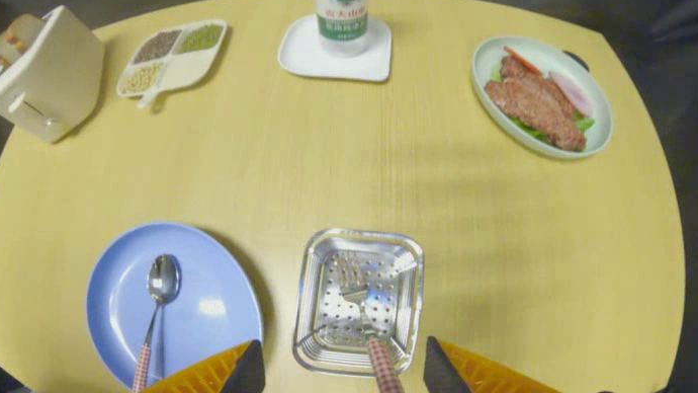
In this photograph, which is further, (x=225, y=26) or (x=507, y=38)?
(x=225, y=26)

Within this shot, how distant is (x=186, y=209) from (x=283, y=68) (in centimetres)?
22.7

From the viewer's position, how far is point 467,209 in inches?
12.34

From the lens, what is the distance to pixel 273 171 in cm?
33.6

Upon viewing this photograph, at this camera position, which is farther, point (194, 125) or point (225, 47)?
point (225, 47)

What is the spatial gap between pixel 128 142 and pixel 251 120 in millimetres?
176

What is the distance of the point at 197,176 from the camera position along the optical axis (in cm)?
33.8

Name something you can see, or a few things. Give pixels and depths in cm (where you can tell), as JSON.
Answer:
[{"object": "white coaster", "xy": [311, 61], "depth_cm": 37.8}, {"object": "cream toaster", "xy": [48, 76]}, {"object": "perforated metal cutlery holder", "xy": [316, 298]}, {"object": "blue plate", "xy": [202, 318], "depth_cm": 27.9}, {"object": "fork", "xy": [378, 348]}, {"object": "spoon", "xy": [162, 295], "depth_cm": 28.2}]

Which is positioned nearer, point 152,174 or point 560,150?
point 560,150

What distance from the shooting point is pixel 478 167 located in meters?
0.33

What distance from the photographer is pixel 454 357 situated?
0.12 metres

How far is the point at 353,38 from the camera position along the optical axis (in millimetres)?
351

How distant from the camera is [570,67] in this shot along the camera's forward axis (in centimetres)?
34.7

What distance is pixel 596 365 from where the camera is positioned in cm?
24.1

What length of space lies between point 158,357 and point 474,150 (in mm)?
420

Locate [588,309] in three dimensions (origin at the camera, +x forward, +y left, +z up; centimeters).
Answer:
(26.7, -25.8, -13.3)

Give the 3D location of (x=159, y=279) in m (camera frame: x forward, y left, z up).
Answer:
(0.286, 0.192, -0.092)

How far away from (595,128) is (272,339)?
1.494 feet
